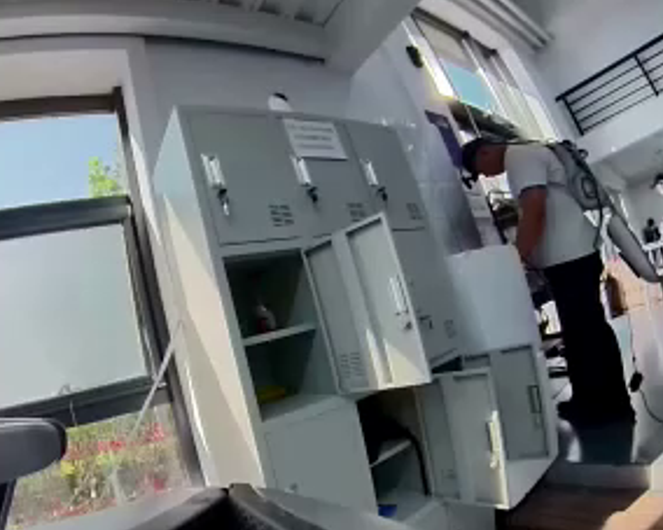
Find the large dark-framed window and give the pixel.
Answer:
[31,309]

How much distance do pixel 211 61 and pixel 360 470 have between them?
6.198 ft

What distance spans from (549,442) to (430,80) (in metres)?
2.793

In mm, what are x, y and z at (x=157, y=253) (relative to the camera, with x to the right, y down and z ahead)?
(-696, -61, 1318)

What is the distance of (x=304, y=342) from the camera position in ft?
3.570

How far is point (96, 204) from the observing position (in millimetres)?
1353

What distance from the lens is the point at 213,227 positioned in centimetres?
86.7

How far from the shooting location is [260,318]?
3.846 ft

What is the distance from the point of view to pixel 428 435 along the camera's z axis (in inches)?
42.73

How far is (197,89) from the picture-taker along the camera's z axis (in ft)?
4.992

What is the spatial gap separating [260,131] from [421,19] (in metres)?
4.607

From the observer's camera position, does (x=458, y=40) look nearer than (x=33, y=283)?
No

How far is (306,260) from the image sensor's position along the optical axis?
101.1 cm

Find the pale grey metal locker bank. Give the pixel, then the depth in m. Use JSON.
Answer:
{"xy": [264, 218], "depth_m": 0.970}

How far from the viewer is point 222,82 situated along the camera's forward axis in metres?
1.622

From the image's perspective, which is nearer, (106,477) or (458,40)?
(106,477)

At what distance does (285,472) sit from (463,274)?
3.245ft

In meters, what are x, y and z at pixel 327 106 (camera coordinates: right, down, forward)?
(0.006, -0.907, 2.004)

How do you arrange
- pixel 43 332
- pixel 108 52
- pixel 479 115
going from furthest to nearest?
pixel 479 115
pixel 108 52
pixel 43 332
